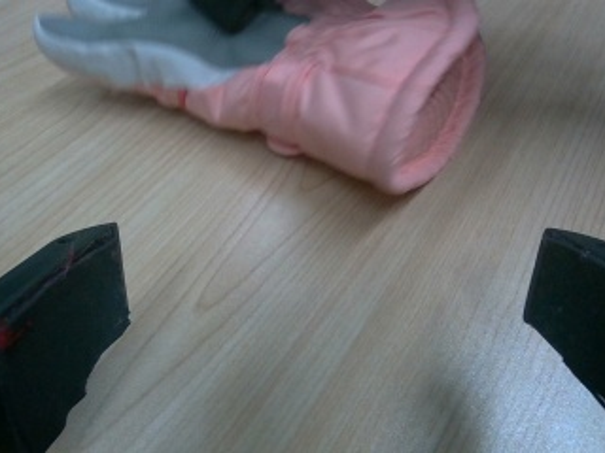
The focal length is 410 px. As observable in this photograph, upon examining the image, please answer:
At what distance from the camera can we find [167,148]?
0.180 m

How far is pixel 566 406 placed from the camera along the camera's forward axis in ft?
0.367

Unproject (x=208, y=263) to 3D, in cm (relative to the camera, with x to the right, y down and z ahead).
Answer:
(-3.3, 1.3, 14.4)

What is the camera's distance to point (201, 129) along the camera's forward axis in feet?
0.611

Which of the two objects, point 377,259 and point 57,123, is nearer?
point 377,259

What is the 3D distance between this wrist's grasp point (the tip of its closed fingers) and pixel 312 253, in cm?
3.0

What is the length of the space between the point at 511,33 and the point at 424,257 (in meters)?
0.149

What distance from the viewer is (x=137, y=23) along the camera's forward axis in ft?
0.570

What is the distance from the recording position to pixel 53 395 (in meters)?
0.066

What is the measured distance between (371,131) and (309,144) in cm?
2.8

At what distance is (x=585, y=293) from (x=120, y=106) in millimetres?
202

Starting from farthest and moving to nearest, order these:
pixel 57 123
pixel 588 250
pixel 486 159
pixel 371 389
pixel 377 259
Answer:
pixel 57 123
pixel 486 159
pixel 377 259
pixel 371 389
pixel 588 250

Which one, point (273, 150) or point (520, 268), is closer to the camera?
point (520, 268)

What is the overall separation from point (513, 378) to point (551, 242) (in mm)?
53

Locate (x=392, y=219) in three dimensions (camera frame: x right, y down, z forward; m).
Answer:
(0.032, -0.002, 0.150)

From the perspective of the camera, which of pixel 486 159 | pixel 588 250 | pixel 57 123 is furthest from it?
pixel 57 123

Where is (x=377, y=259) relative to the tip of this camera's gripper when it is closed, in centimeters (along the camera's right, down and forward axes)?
(2.0, 0.4, 2.7)

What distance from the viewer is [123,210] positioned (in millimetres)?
161

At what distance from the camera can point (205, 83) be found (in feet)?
0.541

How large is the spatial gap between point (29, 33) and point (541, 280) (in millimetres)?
306

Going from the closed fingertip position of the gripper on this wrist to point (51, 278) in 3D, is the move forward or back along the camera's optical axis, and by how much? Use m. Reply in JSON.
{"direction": "back", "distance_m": 0.048}

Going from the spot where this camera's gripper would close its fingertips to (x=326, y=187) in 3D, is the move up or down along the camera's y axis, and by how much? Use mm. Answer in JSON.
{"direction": "up", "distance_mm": 23}

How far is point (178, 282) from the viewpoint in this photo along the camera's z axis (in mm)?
140

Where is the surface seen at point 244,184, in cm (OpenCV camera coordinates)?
(-2.3, -1.7, 16.5)

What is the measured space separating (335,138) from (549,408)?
0.329 feet

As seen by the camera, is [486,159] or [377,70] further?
[486,159]

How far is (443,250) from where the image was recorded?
0.465ft
